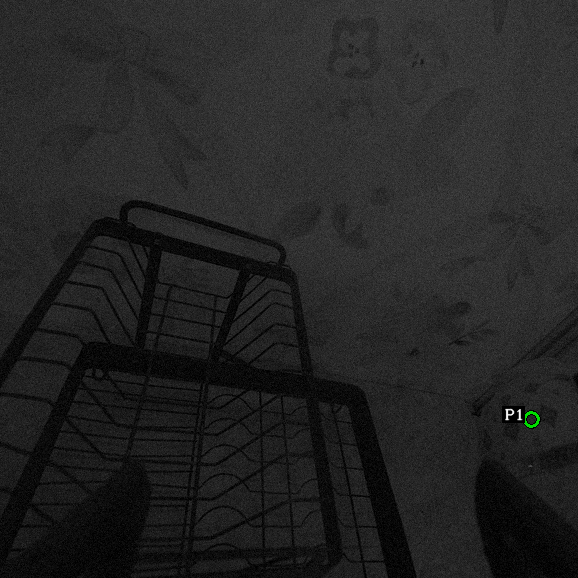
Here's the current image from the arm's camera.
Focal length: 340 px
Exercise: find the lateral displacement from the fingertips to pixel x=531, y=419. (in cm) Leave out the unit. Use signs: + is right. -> 13.6
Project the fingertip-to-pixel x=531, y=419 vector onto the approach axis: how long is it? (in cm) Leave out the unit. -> 8.7
